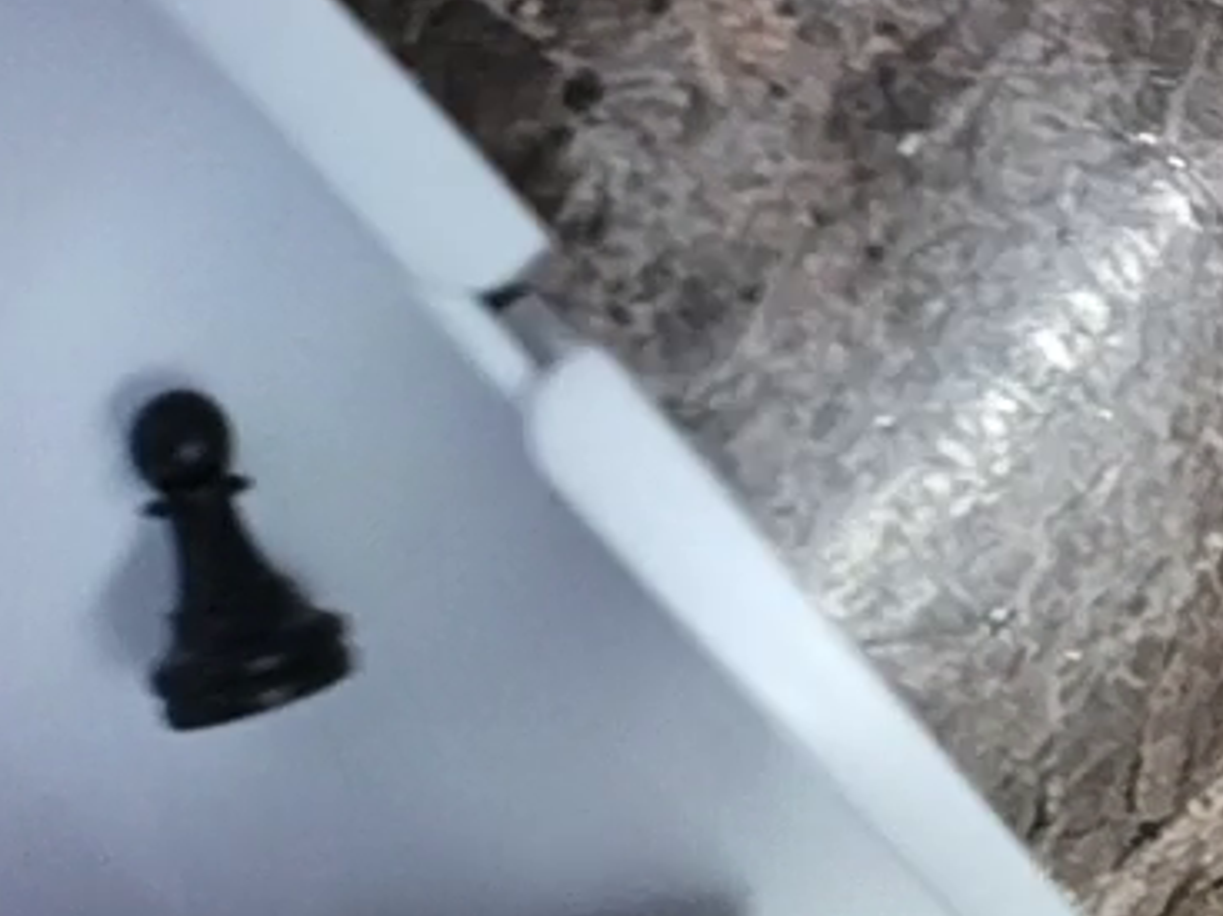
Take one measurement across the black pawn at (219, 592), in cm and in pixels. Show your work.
Physical span: about 2.7 cm
Edge pixels: (138, 408), (271, 707)
Span in the image = sqrt((271 - 138)^2 + (707 - 408)^2) = 327 px
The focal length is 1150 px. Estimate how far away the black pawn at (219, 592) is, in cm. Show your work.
Distance = focal length * physical span / span in the image = 1150 * 2.7 / 327 = 9.5 cm
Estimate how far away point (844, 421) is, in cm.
9.4
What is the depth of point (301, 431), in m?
0.088
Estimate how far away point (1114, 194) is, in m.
0.092
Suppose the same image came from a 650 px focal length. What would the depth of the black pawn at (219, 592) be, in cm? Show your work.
Distance = focal length * physical span / span in the image = 650 * 2.7 / 327 = 5.4 cm
